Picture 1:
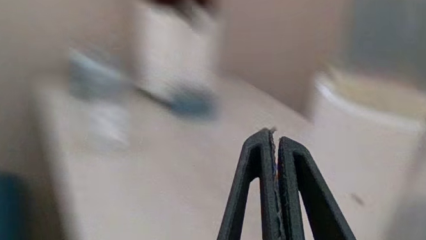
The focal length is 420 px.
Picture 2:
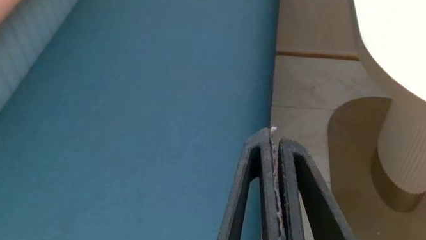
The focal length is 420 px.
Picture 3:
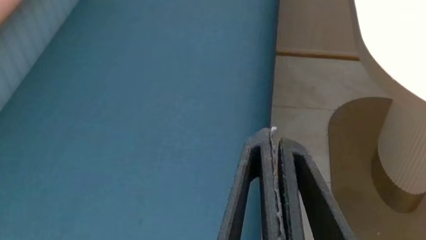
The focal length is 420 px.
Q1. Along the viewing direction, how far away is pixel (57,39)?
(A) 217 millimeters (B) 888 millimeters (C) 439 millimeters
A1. B

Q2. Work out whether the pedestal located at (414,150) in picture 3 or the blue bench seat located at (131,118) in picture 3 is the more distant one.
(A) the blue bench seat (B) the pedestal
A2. B

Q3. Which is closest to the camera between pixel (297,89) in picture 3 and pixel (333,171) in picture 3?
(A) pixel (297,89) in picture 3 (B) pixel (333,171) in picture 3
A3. B

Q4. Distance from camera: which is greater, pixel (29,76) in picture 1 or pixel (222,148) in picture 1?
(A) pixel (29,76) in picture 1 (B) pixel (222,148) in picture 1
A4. A

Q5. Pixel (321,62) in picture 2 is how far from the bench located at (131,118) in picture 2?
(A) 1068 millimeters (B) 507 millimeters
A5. A

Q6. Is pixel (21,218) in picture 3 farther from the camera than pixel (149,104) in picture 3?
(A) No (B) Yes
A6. A

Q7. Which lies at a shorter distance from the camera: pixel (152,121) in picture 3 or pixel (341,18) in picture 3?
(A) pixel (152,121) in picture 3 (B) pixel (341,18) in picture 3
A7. A

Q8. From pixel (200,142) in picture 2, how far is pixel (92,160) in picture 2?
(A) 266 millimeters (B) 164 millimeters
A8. B

